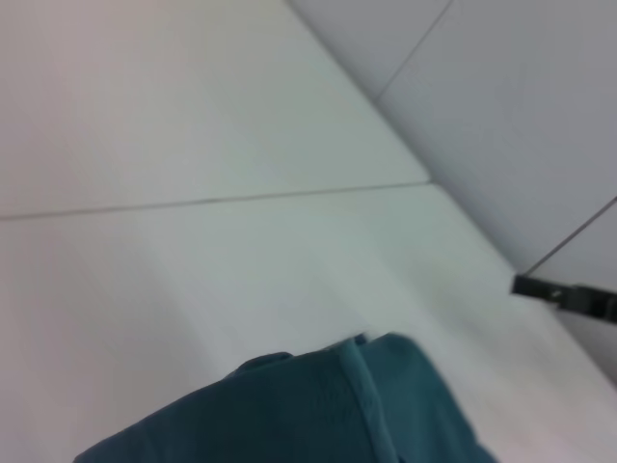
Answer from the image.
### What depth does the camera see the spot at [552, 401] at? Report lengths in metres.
Around 0.689 metres

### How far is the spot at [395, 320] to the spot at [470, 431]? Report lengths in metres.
Around 0.133 metres

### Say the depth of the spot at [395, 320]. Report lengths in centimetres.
Around 62.5 centimetres

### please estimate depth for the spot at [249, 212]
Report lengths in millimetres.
Around 611 millimetres

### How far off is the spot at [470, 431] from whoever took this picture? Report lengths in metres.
Around 0.542 metres

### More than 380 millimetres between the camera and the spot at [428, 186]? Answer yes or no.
Yes

